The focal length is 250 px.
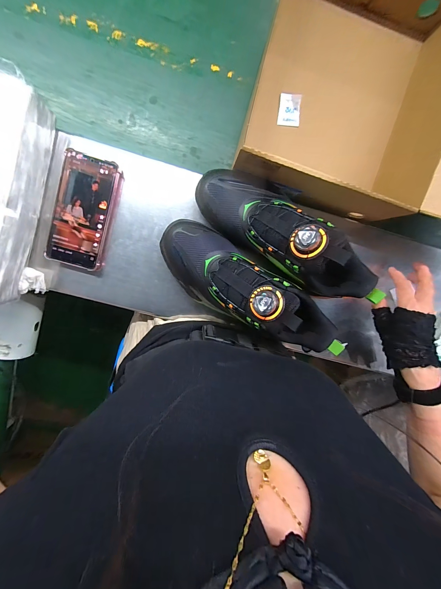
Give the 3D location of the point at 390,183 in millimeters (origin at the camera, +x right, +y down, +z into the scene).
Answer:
(268, -175, 389)

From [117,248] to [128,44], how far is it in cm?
31.5

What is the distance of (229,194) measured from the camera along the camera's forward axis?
328mm

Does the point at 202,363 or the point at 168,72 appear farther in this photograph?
the point at 168,72

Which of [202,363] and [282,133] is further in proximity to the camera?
[282,133]

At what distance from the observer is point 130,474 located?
0.15 meters

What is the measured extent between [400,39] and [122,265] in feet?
1.96

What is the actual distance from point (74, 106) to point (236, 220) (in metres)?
0.32

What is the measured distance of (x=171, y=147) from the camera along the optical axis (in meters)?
0.40

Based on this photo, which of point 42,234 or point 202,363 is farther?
point 42,234

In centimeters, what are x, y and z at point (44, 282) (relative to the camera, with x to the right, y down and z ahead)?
(-27.7, -1.9, 38.8)

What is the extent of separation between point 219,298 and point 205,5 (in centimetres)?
45.3

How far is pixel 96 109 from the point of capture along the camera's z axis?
1.279 ft

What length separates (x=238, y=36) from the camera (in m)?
0.39

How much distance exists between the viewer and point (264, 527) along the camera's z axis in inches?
5.16

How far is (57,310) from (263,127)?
115.0cm

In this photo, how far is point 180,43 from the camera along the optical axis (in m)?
0.38

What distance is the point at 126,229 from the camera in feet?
1.27

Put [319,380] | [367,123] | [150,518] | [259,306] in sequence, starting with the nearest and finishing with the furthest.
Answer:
[150,518]
[319,380]
[259,306]
[367,123]

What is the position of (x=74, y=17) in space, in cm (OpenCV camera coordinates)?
(-22.2, -42.2, 37.6)

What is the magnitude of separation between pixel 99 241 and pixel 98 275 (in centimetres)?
5.7

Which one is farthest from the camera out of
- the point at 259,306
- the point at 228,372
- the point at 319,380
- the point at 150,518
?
the point at 259,306

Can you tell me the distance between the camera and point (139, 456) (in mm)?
160
